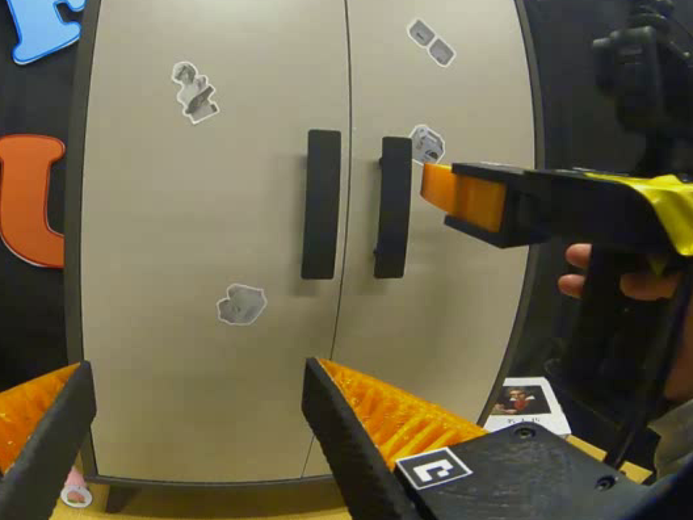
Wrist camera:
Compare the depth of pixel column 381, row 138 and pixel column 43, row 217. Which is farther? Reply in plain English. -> Pixel column 43, row 217, by depth.
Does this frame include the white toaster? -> No.
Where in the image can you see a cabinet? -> column 425, row 325
